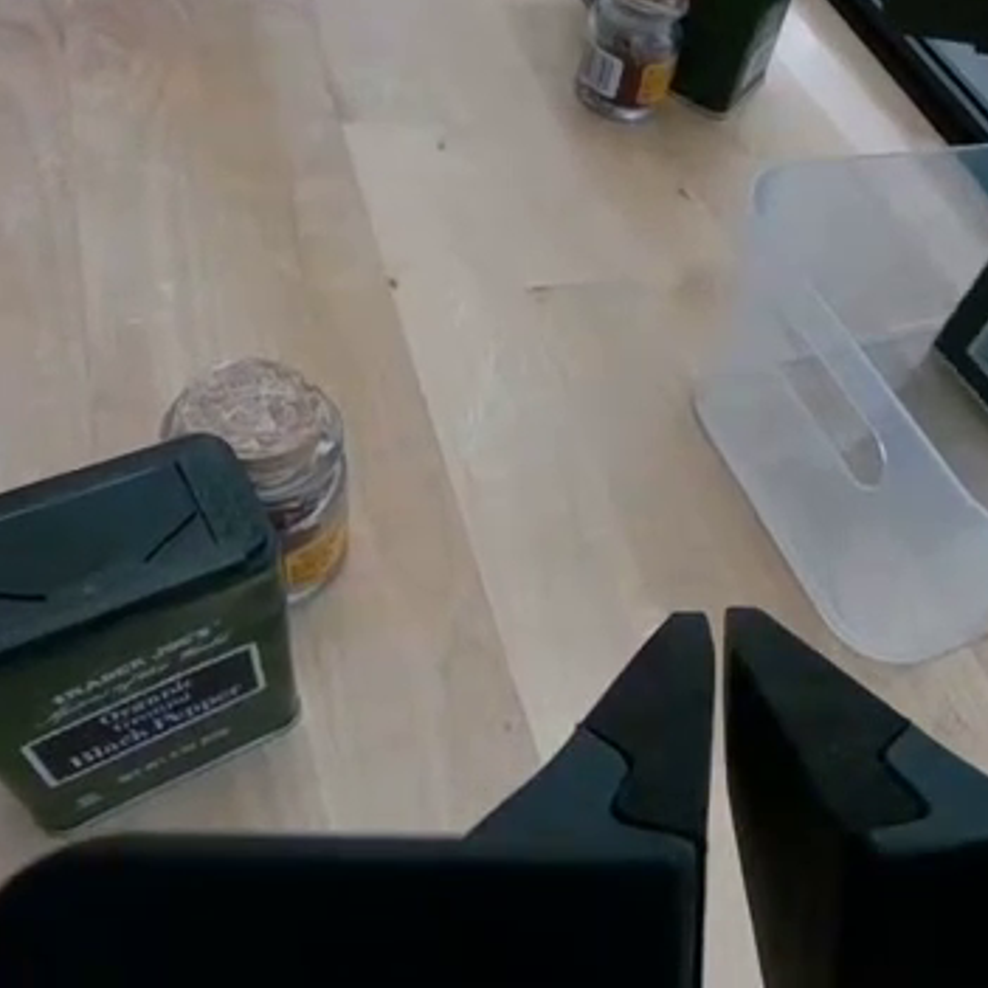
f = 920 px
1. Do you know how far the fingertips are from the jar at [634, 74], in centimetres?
35 cm
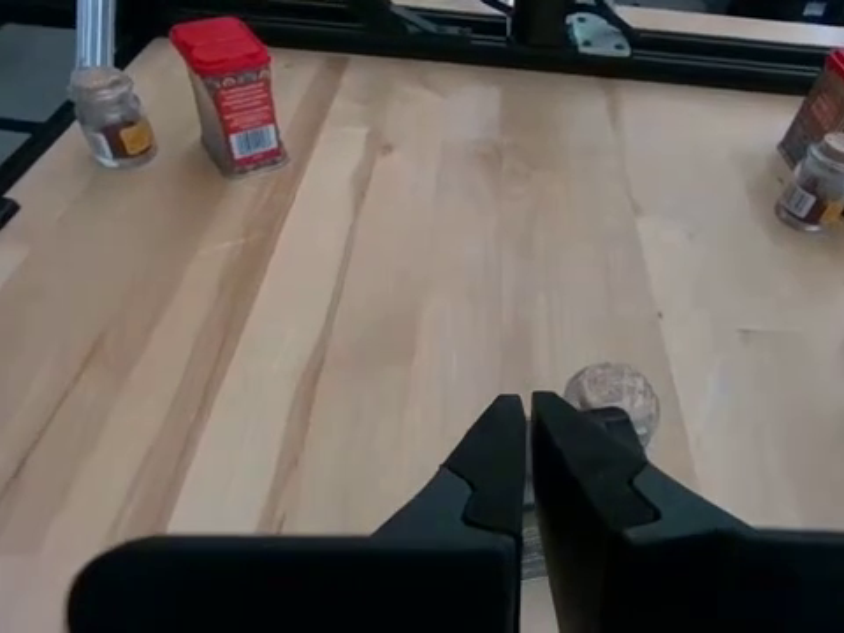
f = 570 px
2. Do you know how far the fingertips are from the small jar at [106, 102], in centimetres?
39 cm
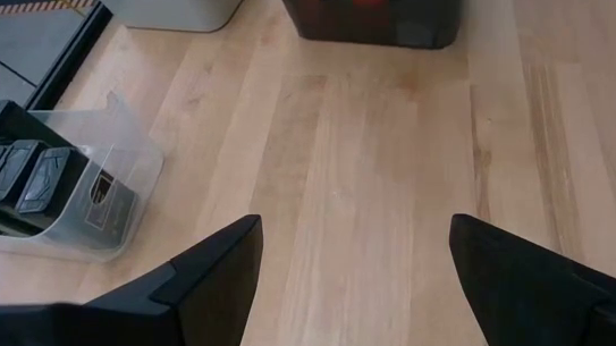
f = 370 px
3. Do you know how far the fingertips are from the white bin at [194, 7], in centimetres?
42 cm
